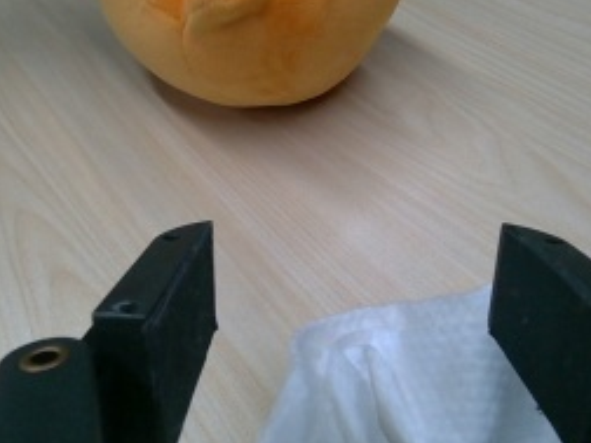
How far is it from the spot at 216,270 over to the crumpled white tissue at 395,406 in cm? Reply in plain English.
They're about 8.6 centimeters apart.
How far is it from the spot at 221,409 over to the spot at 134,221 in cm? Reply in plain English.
They're about 9.0 centimeters apart.
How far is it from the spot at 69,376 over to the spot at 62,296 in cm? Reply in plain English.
They're about 14.2 centimeters apart.
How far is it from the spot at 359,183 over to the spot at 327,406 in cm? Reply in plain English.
They're about 10.6 centimeters apart.
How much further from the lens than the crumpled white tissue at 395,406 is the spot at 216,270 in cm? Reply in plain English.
by 5.7 centimeters
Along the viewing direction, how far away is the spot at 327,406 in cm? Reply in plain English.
It's roughly 13.2 centimeters from the lens.
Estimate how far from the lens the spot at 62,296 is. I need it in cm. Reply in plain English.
Maybe 19.0 centimeters.
